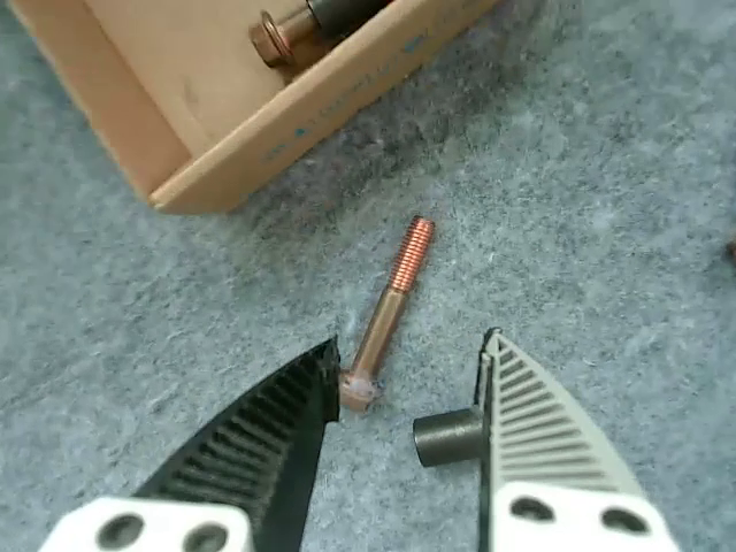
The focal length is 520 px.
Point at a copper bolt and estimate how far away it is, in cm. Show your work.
Position in the image: (385, 316)
Edges: (350, 409), (419, 216)
Size in the image = √((419 - 350)² + (409 - 216)²) = 205 px
True size ≈ 7.4 cm
Depth = focal length × true size / size in the image = 520 × 7.4 / 205 = 18.8 cm
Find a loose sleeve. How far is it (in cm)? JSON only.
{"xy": [445, 438], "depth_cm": 18.3}
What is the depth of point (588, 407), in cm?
18.8
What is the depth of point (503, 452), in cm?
8.8
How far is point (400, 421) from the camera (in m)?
0.201
